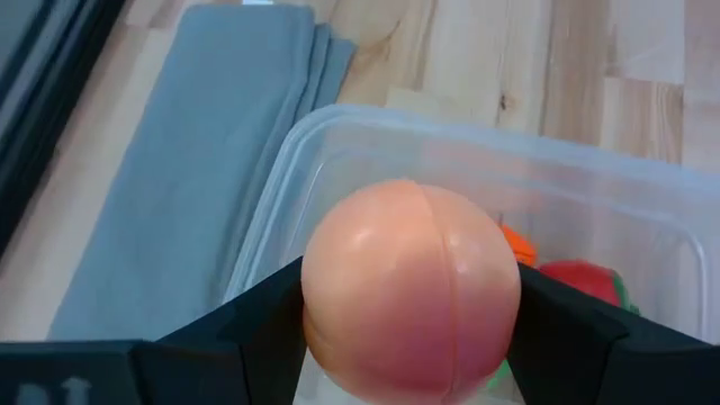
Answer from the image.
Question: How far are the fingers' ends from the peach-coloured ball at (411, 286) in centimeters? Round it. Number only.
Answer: 4

